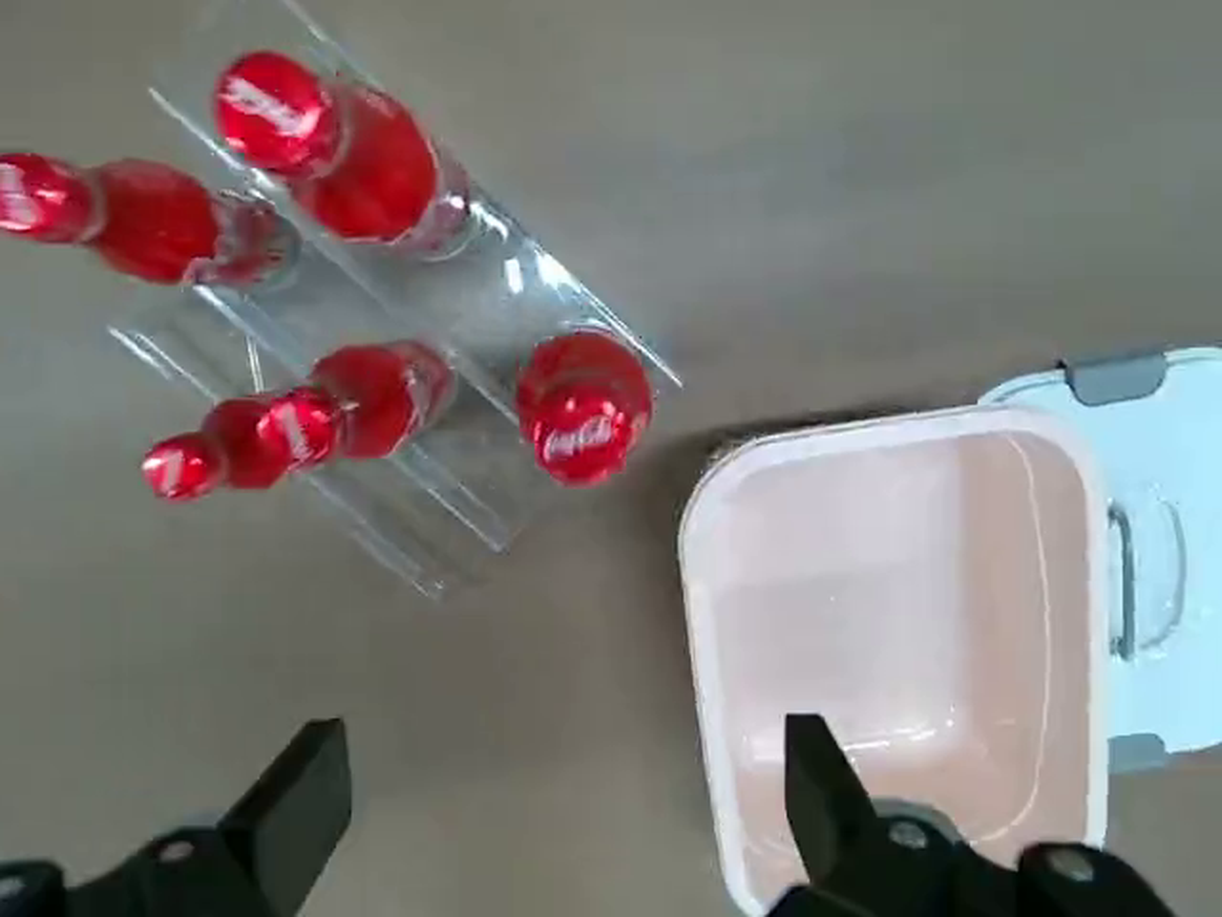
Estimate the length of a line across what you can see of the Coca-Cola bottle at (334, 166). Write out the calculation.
Real size ≈ 4.6 cm
Edge pixels: (302, 205), (392, 98)
Apparent size = √((392 - 302)² + (205 - 98)²) = 140 px
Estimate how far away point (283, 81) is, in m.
0.181
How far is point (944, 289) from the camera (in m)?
0.518
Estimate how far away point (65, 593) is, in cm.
56.0
